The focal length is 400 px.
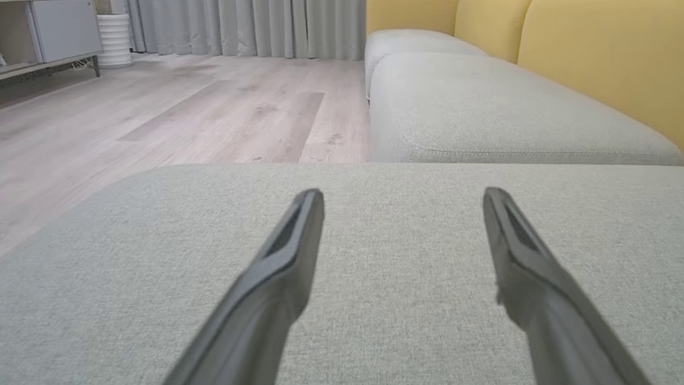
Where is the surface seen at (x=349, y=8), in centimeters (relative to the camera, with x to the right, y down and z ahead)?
(6.7, -162.2, 346.3)

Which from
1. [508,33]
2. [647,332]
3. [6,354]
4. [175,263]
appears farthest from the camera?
[508,33]

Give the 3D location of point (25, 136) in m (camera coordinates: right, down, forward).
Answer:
(-1.242, -0.223, 1.720)

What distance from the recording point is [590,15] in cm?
102.1

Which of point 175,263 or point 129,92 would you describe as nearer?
point 175,263

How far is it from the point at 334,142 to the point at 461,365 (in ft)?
4.748

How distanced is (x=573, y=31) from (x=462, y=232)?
1125 mm

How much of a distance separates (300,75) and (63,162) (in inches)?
67.72

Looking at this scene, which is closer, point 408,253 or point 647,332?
point 647,332

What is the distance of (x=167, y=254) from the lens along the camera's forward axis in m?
0.324

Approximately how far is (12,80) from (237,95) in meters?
1.466

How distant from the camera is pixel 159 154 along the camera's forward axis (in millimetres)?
1529

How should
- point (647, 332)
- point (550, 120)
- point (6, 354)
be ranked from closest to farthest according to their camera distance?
1. point (647, 332)
2. point (6, 354)
3. point (550, 120)

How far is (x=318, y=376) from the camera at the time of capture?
219 millimetres

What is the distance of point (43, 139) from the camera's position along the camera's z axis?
66.36 inches

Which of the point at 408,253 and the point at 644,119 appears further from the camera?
the point at 644,119

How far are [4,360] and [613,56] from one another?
1.190 m

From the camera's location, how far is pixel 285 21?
3.546 m

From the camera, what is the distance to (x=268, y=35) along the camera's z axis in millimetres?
3607

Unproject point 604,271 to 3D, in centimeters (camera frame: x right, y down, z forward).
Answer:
(18.9, 5.8, 26.7)

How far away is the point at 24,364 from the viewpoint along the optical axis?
0.243 meters

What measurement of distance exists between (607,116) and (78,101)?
7.928ft

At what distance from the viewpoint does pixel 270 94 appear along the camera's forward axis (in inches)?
93.19
